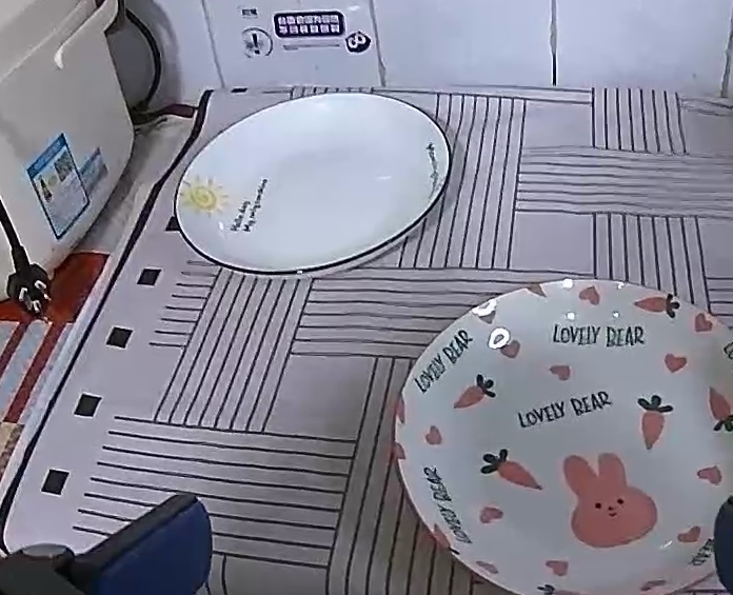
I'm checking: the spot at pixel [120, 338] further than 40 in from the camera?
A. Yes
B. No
B. No

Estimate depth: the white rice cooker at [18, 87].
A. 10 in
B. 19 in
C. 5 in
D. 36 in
B. 19 in

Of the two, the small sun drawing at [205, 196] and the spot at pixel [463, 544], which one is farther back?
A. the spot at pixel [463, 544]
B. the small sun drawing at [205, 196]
B. the small sun drawing at [205, 196]

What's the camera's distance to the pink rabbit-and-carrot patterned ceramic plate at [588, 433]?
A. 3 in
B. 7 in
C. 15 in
C. 15 in

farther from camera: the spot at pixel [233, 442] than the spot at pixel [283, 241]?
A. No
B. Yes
A. No

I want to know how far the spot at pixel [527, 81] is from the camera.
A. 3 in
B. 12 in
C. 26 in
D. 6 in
C. 26 in

